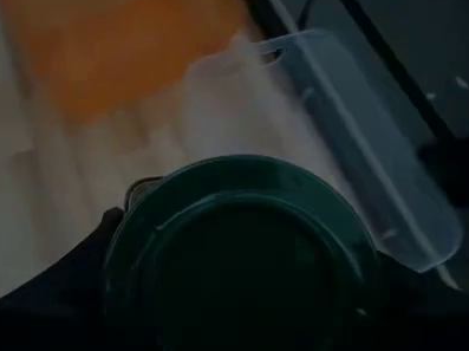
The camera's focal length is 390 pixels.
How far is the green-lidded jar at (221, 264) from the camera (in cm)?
7.0
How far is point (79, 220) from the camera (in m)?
0.32
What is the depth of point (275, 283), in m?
0.06
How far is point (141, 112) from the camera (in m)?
0.36
